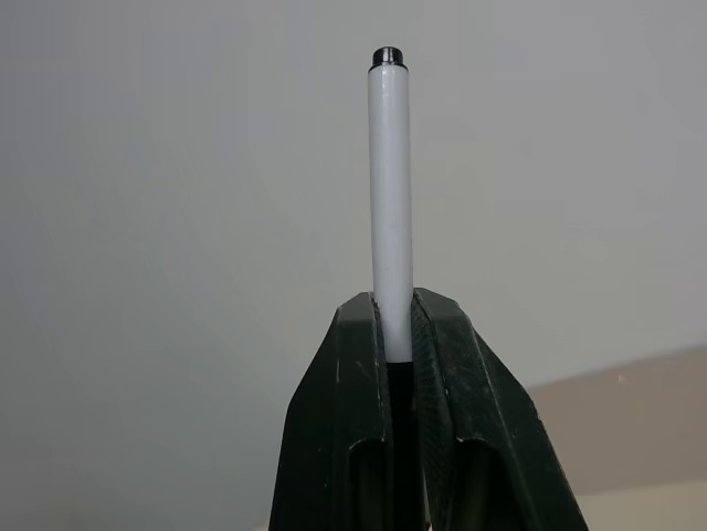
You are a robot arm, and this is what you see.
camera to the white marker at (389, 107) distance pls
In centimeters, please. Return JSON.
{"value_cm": 9.1}
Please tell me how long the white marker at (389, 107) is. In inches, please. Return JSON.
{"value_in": 2.5}
